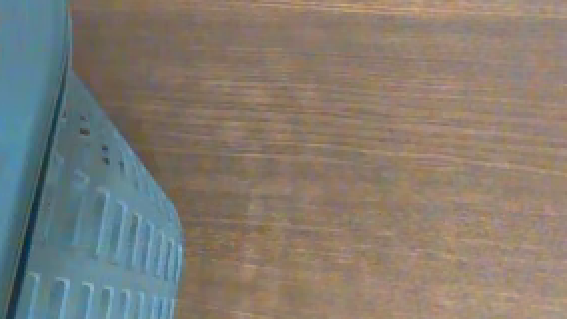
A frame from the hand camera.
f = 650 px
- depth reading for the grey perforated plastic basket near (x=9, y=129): 15 cm
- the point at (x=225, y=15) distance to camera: 47 cm
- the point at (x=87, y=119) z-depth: 22 cm
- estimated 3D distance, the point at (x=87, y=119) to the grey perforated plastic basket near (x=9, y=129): 7 cm
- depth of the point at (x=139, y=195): 29 cm
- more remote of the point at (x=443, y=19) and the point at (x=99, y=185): The point at (x=443, y=19)
